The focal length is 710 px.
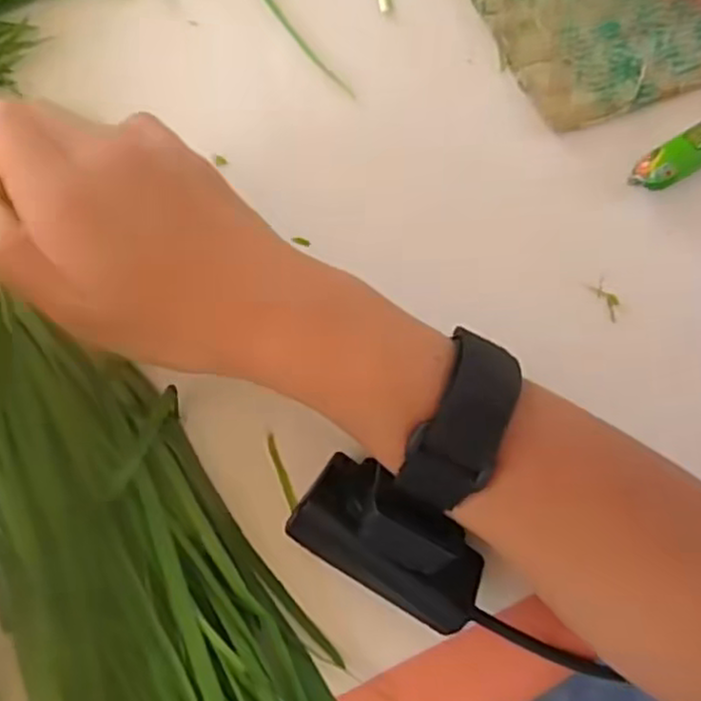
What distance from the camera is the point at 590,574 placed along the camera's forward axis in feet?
0.765

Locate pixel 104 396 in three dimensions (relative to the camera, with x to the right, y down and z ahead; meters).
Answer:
(-0.095, 0.017, 0.273)

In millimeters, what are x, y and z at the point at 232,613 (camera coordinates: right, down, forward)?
(-43, 94, 261)

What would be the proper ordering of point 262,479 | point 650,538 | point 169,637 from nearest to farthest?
1. point 650,538
2. point 169,637
3. point 262,479

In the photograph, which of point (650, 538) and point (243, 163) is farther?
point (243, 163)

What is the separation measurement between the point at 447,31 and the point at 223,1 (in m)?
0.112

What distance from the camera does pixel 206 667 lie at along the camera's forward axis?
0.251 m

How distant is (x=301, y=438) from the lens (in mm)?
291

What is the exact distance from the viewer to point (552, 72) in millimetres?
334

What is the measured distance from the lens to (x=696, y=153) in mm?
314

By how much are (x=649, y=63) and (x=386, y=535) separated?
25.6cm

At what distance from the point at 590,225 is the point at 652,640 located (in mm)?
169

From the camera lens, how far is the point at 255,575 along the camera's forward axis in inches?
10.71

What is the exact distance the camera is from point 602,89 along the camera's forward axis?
0.332m

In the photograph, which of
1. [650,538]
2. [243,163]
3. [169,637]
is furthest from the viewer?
[243,163]

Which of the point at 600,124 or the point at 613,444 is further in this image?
the point at 600,124

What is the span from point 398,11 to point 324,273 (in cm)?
18.1

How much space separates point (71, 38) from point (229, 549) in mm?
252

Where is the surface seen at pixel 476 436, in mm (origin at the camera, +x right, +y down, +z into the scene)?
(39, 27, 228)

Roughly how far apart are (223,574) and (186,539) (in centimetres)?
1.8

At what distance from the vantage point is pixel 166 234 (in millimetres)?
222

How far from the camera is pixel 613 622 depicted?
23.8cm

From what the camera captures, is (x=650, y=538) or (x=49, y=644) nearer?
(x=650, y=538)
